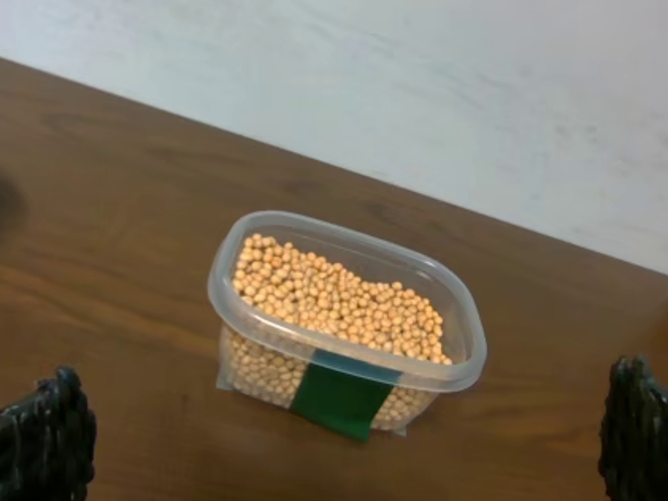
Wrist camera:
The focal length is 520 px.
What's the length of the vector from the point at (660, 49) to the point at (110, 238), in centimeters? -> 60.3 centimeters
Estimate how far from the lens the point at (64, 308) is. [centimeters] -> 31.3 centimeters
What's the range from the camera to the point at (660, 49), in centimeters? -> 56.5 centimeters
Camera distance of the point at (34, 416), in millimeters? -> 83 millimeters
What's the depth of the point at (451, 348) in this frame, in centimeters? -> 31.2 centimeters
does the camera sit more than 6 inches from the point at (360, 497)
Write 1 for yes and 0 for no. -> 1
